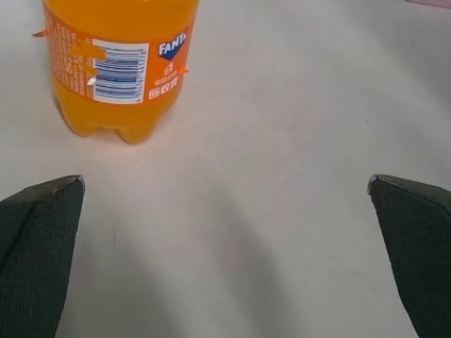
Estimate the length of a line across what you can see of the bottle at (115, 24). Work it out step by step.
Actual size ≈ 4.8 cm
Opposite edges: (45, 19), (191, 30)
Size in the image = √((191 − 45)² + (30 − 19)²) = 146 px
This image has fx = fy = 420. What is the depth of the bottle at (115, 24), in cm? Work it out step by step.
Distance from the camera = focal length × actual size / size in the image = 420 × 4.8 / 146 = 13.8 cm
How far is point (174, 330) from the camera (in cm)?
14.1
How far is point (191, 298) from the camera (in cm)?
14.9
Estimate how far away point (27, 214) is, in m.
0.073
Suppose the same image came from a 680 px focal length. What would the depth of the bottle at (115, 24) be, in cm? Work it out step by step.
Distance from the camera = focal length × actual size / size in the image = 680 × 4.8 / 146 = 22.4 cm
